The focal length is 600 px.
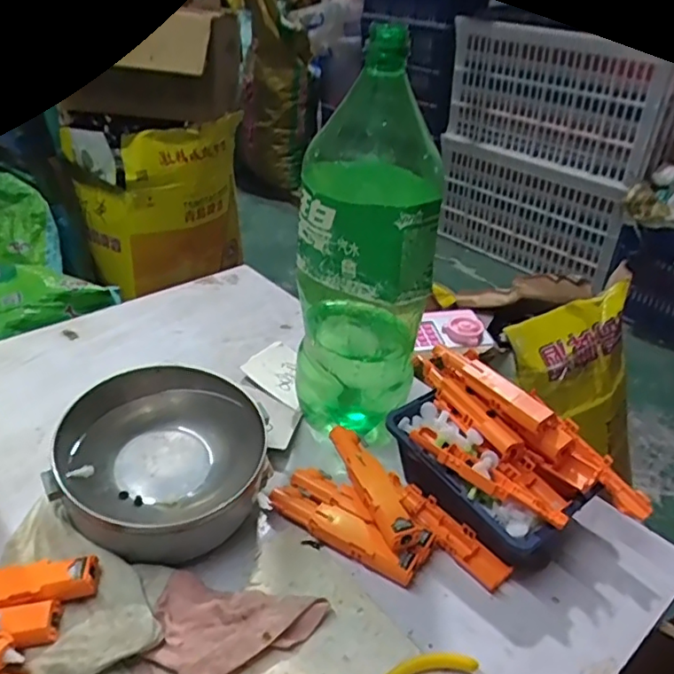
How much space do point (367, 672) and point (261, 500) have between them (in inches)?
5.99

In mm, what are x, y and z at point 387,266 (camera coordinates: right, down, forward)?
(36, -50, 425)

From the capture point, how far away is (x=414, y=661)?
366 mm

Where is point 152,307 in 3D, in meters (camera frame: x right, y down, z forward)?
(-0.210, -0.034, 0.685)

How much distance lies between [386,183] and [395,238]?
0.311 ft

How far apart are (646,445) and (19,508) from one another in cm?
139.7

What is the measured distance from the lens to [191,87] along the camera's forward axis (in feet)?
3.212

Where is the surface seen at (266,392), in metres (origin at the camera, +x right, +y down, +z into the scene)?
(-0.067, 0.053, 0.570)

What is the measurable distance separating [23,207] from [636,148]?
134.1 centimetres

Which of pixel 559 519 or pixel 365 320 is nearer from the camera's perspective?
pixel 559 519

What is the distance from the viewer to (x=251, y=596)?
1.277ft

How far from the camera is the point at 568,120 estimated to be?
158.4cm

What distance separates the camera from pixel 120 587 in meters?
0.376

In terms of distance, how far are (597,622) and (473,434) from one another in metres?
0.146

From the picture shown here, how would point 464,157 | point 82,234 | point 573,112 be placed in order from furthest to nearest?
1. point 464,157
2. point 573,112
3. point 82,234

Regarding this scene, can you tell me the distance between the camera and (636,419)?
1484mm

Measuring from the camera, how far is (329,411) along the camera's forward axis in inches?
20.50

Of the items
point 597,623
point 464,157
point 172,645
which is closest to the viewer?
point 172,645

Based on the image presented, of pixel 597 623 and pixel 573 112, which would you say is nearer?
pixel 597 623

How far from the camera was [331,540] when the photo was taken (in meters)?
0.432

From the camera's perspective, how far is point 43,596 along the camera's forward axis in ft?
1.183

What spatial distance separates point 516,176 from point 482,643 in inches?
64.86

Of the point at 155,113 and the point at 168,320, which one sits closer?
the point at 168,320
